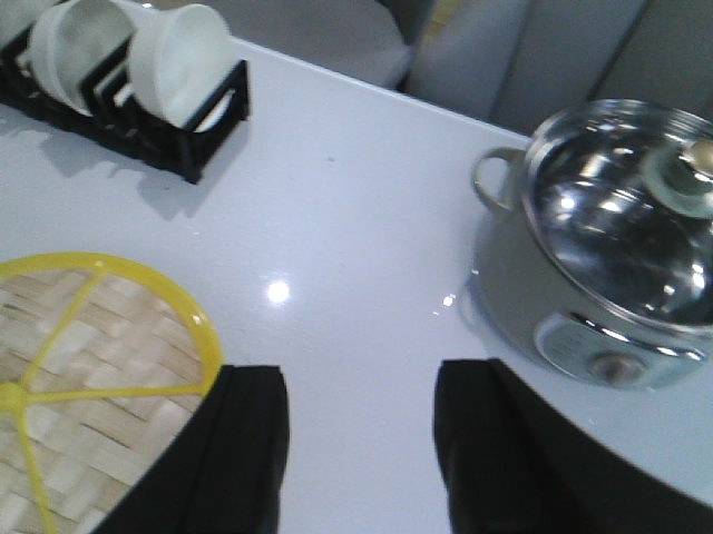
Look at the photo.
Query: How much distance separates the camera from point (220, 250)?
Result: Approximately 546 mm.
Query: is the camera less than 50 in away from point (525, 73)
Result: Yep.
